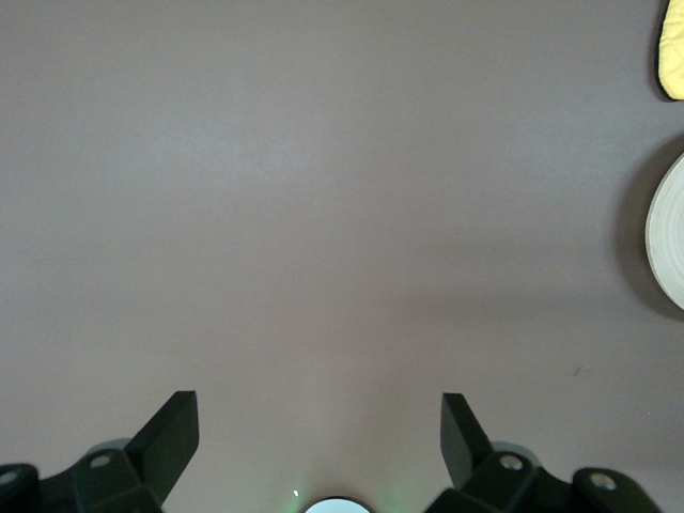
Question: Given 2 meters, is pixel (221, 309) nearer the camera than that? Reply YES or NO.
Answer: YES.

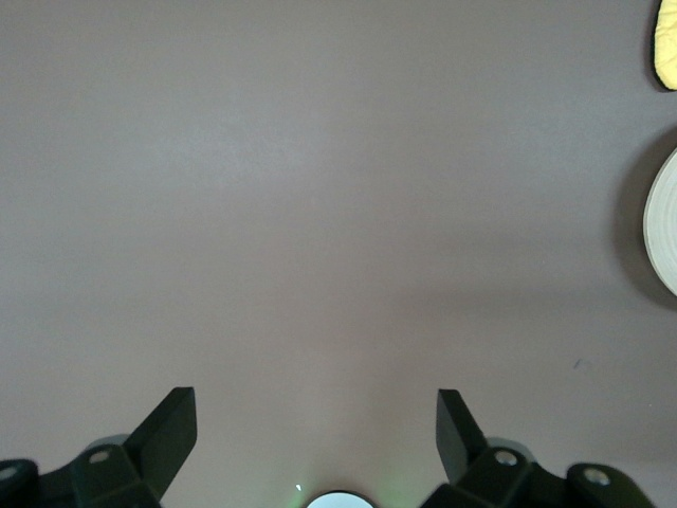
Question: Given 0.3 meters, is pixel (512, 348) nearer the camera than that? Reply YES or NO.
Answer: NO.

